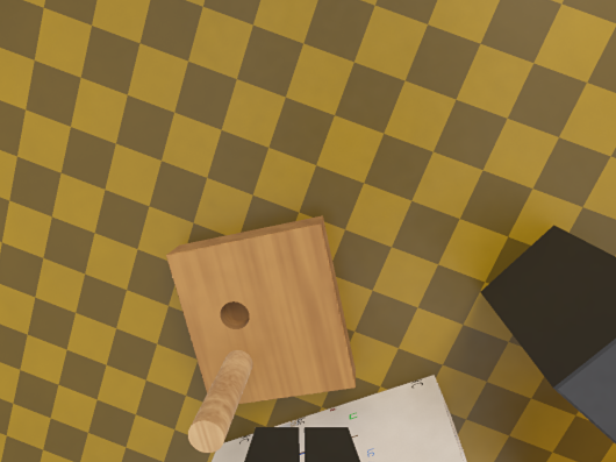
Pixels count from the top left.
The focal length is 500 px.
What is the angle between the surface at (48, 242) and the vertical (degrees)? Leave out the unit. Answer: 90
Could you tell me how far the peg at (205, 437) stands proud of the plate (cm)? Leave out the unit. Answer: 6
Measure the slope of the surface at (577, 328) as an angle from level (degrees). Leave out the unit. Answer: 90
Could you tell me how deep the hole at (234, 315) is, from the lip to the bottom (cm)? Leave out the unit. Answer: 1
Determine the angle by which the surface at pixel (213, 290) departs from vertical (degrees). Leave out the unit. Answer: 90
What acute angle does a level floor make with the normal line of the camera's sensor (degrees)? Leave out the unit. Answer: 77
